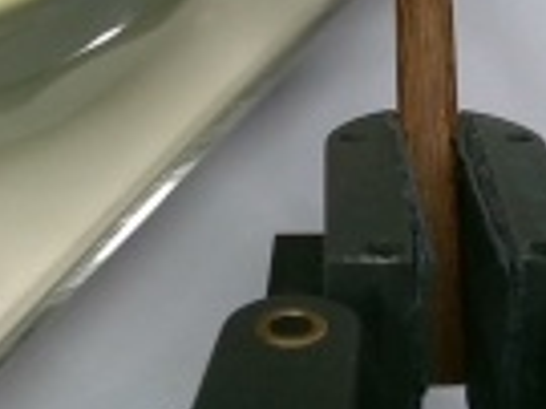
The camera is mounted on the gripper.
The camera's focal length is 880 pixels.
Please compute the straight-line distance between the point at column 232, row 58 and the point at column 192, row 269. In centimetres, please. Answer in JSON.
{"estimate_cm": 3.6}
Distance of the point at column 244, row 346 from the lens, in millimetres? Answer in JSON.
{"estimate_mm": 71}
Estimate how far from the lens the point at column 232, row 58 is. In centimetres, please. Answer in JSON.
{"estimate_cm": 14.6}
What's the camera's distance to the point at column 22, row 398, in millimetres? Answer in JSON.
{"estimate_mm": 127}
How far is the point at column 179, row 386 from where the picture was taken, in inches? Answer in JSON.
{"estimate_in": 5.1}
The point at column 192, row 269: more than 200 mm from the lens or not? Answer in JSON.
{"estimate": false}
